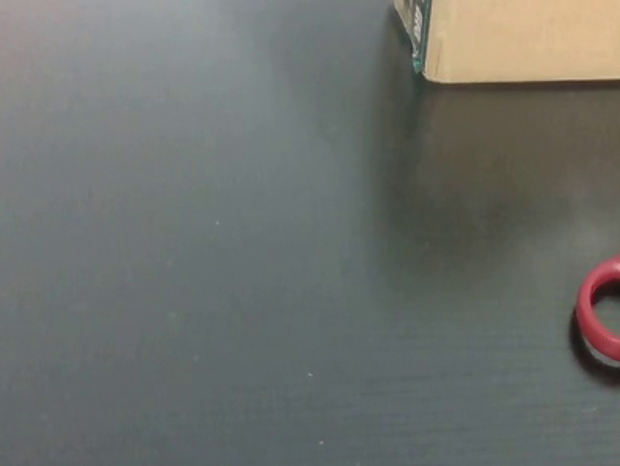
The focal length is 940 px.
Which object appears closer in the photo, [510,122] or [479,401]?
[479,401]

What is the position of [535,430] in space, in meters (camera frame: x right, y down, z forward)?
(0.072, 0.063, 0.295)

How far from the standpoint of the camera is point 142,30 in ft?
1.66

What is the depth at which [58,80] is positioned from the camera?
45.8cm

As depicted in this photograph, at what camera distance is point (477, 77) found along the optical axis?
1.562 feet

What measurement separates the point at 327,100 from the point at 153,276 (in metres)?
0.15

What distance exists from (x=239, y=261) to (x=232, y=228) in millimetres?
20

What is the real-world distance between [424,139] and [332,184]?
0.193 ft

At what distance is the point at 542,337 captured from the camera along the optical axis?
331mm

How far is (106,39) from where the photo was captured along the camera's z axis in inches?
19.50

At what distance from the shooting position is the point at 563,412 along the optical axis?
302 millimetres

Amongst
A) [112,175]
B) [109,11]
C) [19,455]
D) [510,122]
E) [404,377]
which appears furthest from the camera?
[109,11]

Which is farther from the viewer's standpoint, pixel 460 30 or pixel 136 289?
pixel 460 30

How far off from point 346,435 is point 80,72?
25.3 cm

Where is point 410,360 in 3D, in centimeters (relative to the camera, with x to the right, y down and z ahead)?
(3.4, 4.3, 31.8)

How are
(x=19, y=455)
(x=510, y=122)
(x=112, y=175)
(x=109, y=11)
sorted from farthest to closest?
(x=109, y=11) → (x=510, y=122) → (x=112, y=175) → (x=19, y=455)

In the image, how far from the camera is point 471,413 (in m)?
0.30

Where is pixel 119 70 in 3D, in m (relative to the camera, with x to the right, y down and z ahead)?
(-0.091, -0.077, 0.469)

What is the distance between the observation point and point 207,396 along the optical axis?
30.1cm

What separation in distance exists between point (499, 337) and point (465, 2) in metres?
0.19

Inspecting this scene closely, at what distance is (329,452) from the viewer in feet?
0.93

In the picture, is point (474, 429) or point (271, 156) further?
point (271, 156)

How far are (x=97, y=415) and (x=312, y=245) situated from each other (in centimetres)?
11.2
